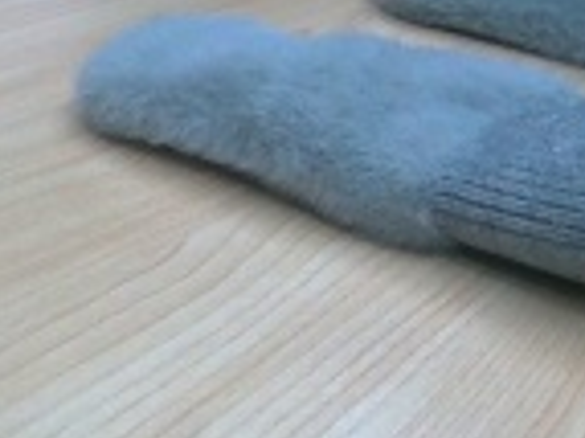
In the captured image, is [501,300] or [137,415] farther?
[501,300]

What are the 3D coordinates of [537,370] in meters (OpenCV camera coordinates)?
(0.055, 0.034, 0.203)

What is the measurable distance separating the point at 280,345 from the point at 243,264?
0.036 m

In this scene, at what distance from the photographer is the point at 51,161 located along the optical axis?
0.968 ft

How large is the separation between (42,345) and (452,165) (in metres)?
0.114

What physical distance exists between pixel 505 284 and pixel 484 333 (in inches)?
0.88

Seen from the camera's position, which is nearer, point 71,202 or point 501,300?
point 501,300

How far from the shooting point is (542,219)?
0.703 ft

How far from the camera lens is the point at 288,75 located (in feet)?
0.894

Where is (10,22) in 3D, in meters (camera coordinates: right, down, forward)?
(-0.138, -0.096, 0.425)

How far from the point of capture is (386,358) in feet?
0.680

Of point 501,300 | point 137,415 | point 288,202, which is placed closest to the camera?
point 137,415

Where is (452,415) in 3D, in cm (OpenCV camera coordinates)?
(3.4, 4.1, 19.1)

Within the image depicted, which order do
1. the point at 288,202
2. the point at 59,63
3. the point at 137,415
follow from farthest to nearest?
the point at 59,63
the point at 288,202
the point at 137,415

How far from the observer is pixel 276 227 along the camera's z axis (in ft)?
0.844

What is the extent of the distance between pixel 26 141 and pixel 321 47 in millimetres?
109

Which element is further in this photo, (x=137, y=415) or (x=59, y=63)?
(x=59, y=63)

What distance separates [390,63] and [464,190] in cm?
7.3

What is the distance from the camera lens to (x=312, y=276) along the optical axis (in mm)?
236

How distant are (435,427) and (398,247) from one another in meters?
0.070

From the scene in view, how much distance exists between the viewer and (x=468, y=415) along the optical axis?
0.191m

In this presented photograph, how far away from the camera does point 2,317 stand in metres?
0.222

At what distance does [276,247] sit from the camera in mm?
249
